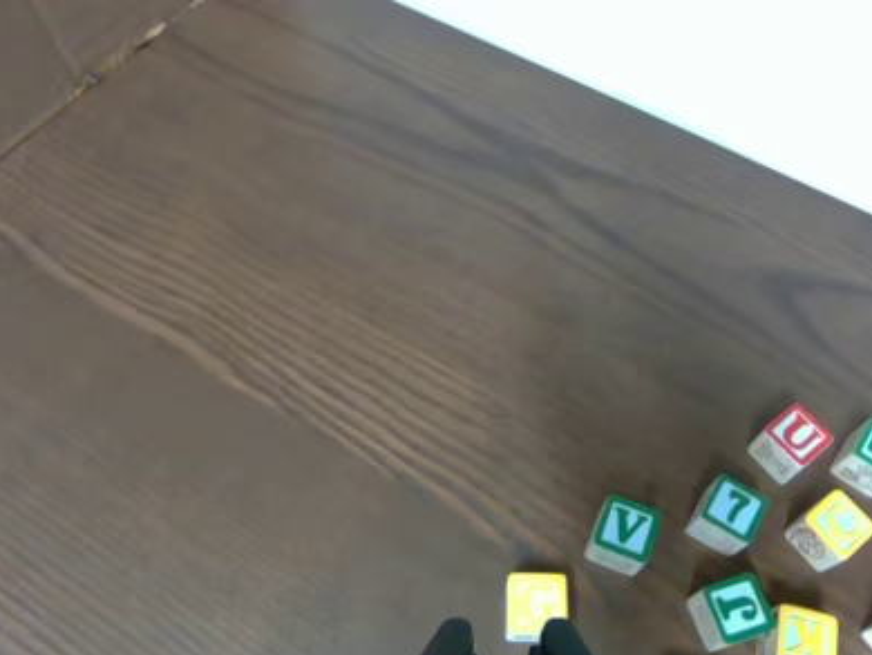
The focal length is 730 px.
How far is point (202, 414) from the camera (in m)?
0.44
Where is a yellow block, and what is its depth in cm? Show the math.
Pixel: (839, 521)
Edge pixels: (820, 504), (861, 545)
Span in pixels = √((861 - 820)² + (545 - 504)²) = 58 px
Physical span ≈ 3.0 cm
Depth = focal length × physical span / span in pixels = 730 × 3.0 / 58 = 37.8 cm
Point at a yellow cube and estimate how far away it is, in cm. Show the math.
Pixel: (535, 591)
Edge pixels: (506, 606), (566, 606)
Span in pixels = 566 - 506 = 60 px
Physical span ≈ 3.1 cm
Depth = focal length × physical span / span in pixels = 730 × 3.1 / 60 = 37.7 cm
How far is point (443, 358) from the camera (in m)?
0.46
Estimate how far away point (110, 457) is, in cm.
42.4
